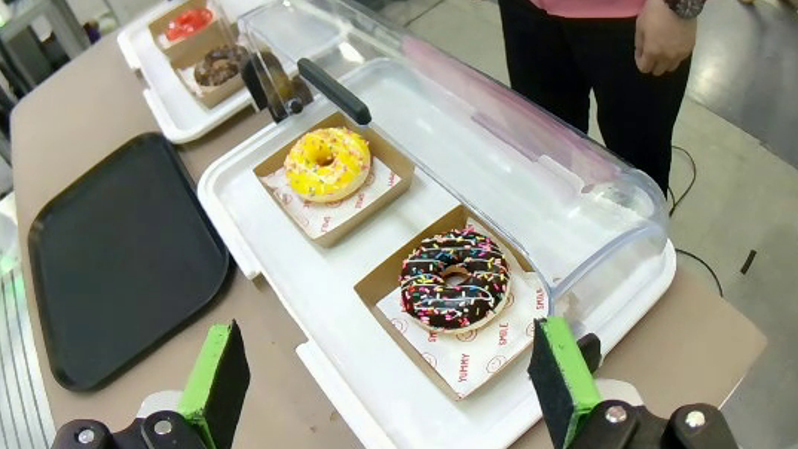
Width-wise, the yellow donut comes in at 9 cm.
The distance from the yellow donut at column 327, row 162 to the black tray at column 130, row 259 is 27 cm.
